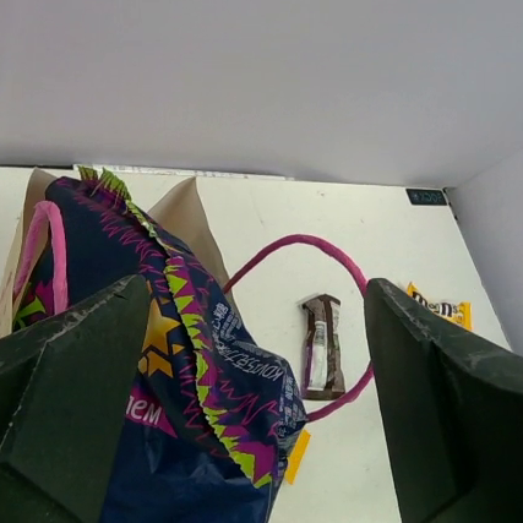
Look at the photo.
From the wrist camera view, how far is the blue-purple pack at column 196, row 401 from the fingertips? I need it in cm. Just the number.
4.0
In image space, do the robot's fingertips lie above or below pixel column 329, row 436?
above
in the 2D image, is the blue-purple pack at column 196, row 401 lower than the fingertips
yes
